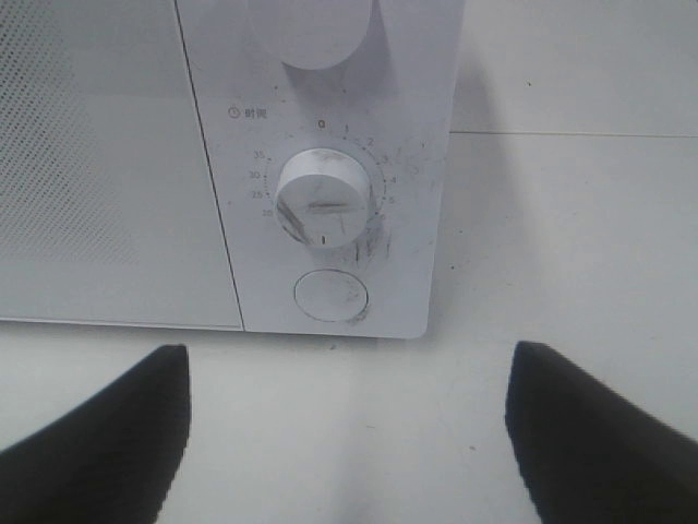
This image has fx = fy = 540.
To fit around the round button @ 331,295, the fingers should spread 3 cm.
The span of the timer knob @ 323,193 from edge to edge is 4 cm.
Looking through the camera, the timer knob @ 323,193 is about 20 cm away.
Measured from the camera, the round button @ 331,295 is 26 cm away.
